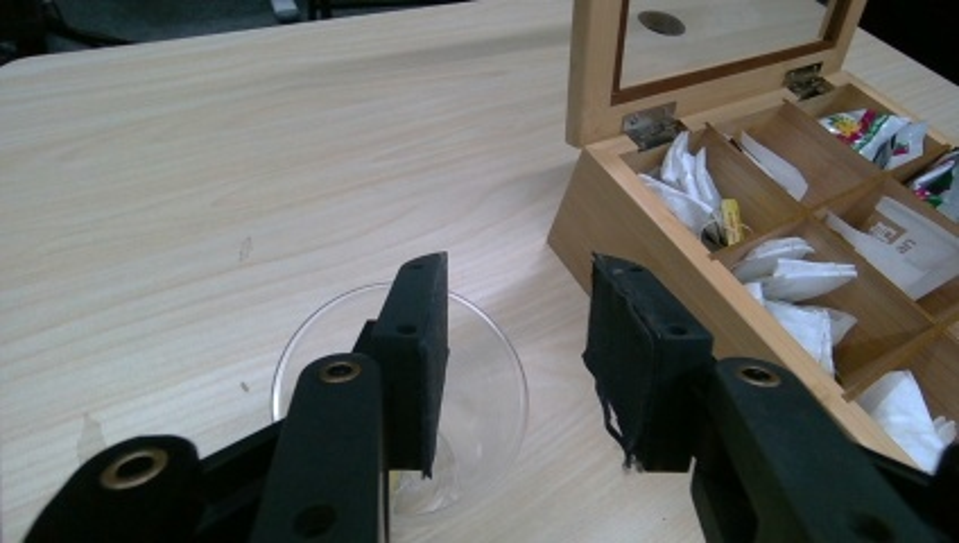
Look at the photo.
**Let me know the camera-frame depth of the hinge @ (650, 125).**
~26.2 centimetres.

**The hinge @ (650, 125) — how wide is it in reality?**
~2.0 centimetres.

